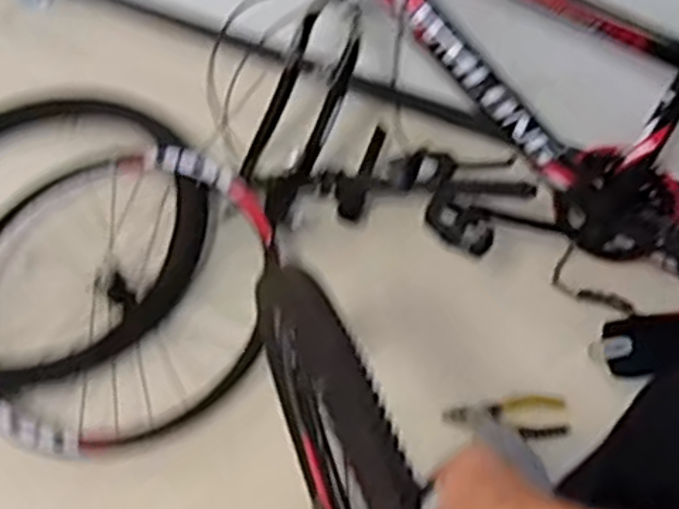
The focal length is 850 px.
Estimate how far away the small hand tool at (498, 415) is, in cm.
111.1
